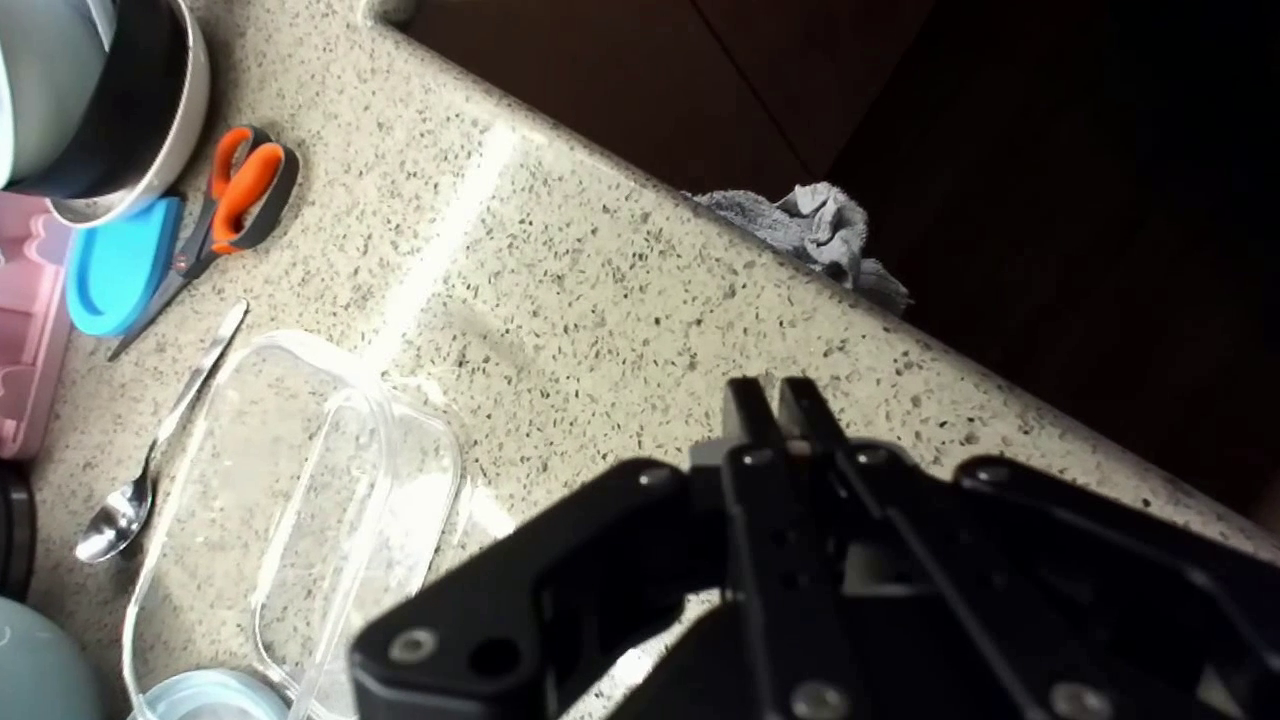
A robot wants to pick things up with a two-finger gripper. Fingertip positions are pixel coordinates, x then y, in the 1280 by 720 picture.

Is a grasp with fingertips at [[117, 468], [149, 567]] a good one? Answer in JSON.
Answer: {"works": true}

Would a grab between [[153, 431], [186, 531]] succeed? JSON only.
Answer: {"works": false, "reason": "misses"}

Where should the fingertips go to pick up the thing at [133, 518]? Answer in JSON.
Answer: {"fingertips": [[111, 479], [141, 571]]}

